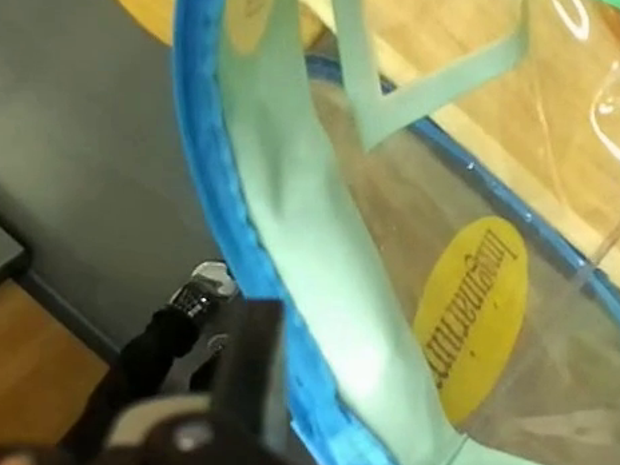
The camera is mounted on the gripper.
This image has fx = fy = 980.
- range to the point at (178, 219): 7.4 ft.
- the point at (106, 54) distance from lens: 6.9 ft.
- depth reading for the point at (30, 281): 8.6 ft.
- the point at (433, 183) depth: 1.7 ft.
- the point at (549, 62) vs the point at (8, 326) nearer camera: The point at (549, 62).
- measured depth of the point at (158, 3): 3.4 ft.
